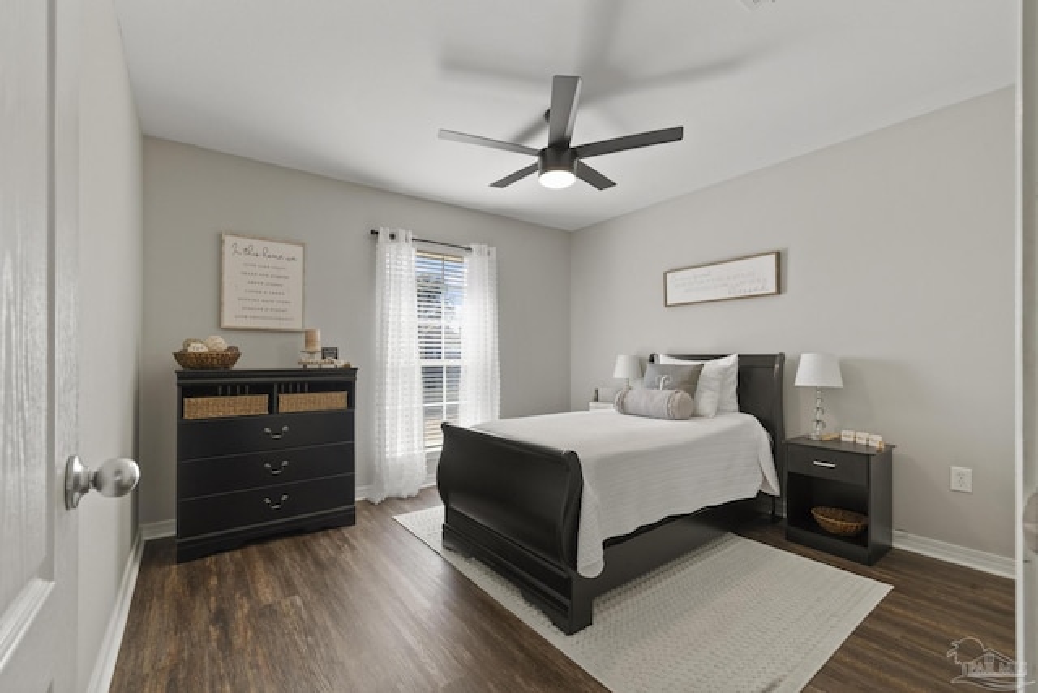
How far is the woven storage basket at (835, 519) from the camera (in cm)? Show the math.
Endpoints: (810, 513), (867, 523)
Actual span ~ 35.2 cm
Span in the image = sqrt((867 - 810)**2 + (523 - 513)**2) = 58 px
Focal length ~ 480 px
Distance from the camera = focal length * actual span / span in the image = 480 * 35.2 / 58 = 291.3 cm
